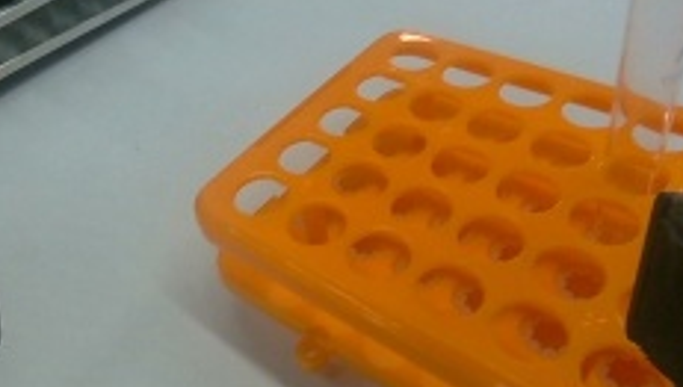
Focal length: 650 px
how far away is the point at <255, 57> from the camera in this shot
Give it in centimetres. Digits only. 35.2
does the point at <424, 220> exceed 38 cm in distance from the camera no
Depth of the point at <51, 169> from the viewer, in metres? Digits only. 0.297
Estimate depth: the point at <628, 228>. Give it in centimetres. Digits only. 18.7
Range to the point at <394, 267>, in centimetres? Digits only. 18.3
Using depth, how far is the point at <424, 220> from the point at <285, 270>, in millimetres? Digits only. 45
